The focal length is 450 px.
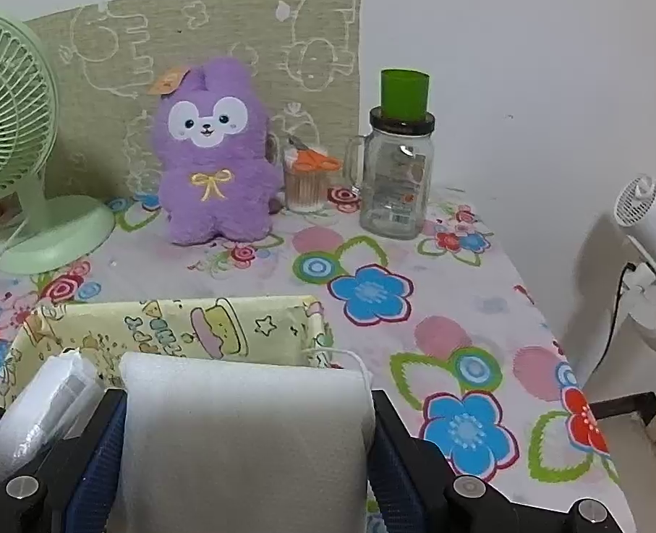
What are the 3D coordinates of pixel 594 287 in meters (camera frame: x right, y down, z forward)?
(0.547, 0.035, 0.787)

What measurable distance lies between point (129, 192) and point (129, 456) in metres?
0.578

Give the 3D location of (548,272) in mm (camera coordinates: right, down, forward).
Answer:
(411, 7, 753)

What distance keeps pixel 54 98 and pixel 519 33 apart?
57.4 centimetres

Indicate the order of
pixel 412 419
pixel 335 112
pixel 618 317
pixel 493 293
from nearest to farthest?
pixel 412 419, pixel 493 293, pixel 335 112, pixel 618 317

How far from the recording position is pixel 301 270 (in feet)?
1.519

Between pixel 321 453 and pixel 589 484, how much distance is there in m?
0.293

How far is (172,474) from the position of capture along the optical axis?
0.089 m

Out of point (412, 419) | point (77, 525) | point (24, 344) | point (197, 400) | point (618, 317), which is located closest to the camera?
point (77, 525)

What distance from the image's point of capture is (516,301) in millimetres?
435

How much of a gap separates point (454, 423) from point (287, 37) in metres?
0.463

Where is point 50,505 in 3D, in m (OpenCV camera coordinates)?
(-0.048, 0.044, 0.060)

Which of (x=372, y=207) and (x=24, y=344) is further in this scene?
(x=372, y=207)

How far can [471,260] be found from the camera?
489 millimetres

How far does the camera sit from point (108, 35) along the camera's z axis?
0.462m

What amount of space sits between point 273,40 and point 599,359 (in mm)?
716

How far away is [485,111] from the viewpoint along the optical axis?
0.578 m

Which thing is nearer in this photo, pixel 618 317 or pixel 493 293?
pixel 493 293

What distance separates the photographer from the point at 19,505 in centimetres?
5.7

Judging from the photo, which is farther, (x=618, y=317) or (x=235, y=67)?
(x=618, y=317)

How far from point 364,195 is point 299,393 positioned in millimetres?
422

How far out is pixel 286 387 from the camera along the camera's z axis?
0.104 m

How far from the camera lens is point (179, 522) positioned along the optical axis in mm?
82
